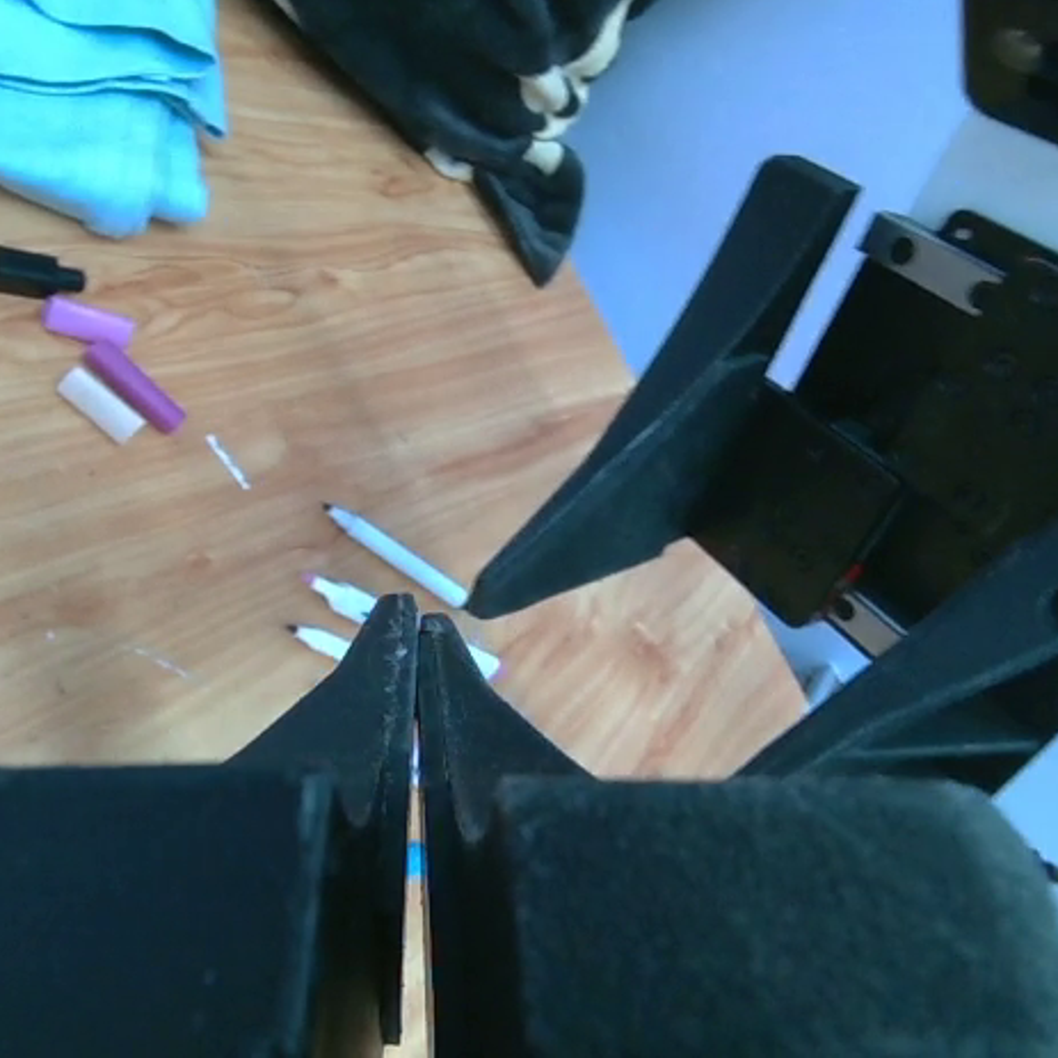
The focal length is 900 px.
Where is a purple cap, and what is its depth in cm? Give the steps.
Position in the image: (110, 362)
Edges: (90, 345), (180, 427)
Apparent size = sqrt((180 - 90)^2 + (427 - 345)^2) = 122 px
Actual size: about 4.3 cm
Distance = focal length * actual size / apparent size = 900 * 4.3 / 122 = 31.7 cm
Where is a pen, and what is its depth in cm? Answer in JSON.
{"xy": [353, 526], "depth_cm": 38.2}
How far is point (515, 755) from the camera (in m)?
0.09
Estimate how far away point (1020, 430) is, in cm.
17.3
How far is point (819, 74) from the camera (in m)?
0.57
